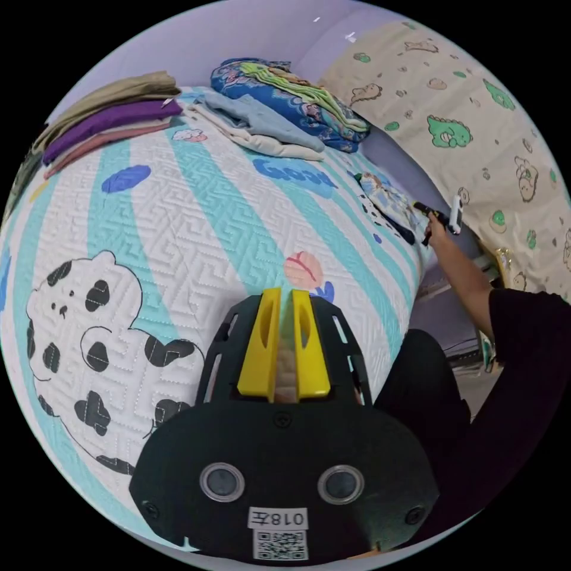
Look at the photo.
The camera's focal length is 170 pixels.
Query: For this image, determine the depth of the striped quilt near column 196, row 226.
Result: ~22.2 centimetres.
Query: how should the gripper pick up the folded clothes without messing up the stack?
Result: grip the whole fold and lift slowly
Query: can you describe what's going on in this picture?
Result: a gripper is held over a bed with a patterned cover, and there are piles of folded clothes and fabric toward the far side. a person in dark clothing is at the right, reaching an arm out toward the edge of the bed. a curtain with cartoon animals hangs behind them.
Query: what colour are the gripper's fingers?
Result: bright yellow
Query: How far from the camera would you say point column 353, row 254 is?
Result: ~36.8 centimetres.
